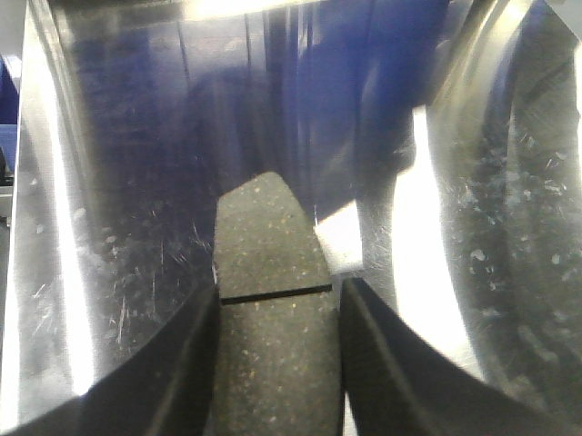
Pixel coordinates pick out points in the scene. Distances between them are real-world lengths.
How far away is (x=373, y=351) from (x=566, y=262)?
13.17 inches

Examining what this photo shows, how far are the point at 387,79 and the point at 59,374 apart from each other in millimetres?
374

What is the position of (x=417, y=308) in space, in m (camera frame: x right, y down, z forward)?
(0.096, 0.077, 0.317)

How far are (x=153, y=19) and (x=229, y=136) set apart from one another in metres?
0.177

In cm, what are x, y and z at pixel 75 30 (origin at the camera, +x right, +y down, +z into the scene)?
(-20.1, -16.5, 44.3)

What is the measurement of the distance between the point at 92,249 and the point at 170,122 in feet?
0.430

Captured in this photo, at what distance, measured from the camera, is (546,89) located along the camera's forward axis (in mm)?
468

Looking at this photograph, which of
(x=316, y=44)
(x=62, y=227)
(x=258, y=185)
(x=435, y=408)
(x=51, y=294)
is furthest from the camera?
(x=316, y=44)

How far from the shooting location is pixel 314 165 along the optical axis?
0.378 m

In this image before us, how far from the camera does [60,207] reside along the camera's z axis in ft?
1.088

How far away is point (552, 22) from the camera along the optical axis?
1.778 ft

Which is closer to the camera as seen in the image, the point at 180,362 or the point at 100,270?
the point at 180,362

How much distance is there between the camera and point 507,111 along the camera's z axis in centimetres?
44.1

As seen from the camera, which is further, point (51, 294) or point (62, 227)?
point (62, 227)

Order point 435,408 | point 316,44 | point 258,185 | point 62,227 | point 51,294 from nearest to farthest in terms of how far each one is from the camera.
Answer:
point 435,408 → point 258,185 → point 51,294 → point 62,227 → point 316,44

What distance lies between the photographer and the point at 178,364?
7.8 cm

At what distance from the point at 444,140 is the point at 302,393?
34.6 cm

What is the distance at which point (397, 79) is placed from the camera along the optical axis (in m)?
0.451

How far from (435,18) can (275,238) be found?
1.536 feet

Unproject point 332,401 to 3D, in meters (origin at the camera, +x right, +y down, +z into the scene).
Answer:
(0.012, 0.049, 0.109)

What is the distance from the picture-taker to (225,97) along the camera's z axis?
41.4 centimetres

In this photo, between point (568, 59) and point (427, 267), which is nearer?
point (427, 267)

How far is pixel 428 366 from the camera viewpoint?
0.077 m
